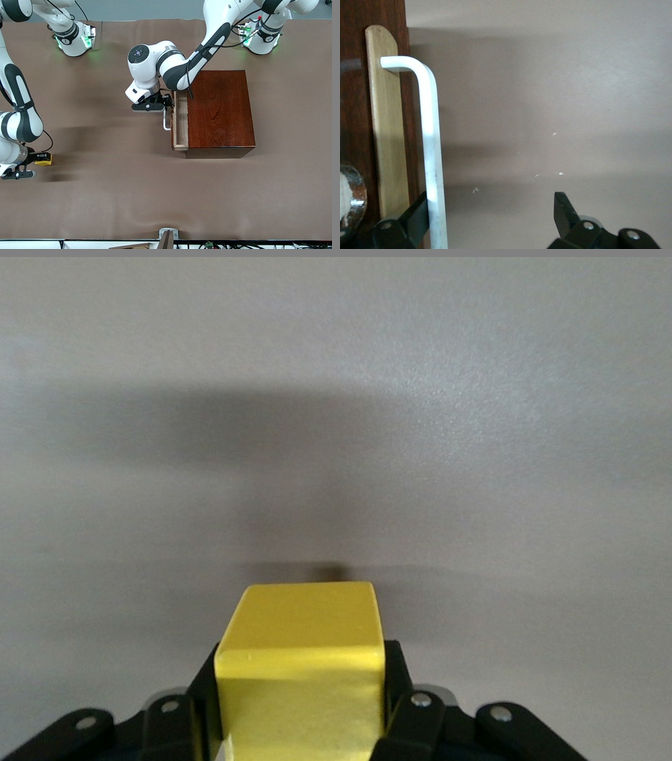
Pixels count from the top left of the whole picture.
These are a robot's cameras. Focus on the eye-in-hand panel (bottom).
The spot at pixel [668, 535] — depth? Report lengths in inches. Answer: Around 7.3 in.
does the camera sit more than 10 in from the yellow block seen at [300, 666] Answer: no
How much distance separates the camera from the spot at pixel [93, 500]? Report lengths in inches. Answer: 7.5 in from the camera.
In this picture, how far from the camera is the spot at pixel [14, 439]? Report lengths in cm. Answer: It's roughly 18.6 cm from the lens.
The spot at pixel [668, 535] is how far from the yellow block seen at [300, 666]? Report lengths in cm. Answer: Somewhere around 17.0 cm.
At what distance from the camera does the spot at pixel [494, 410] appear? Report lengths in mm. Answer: It's 177 mm away.
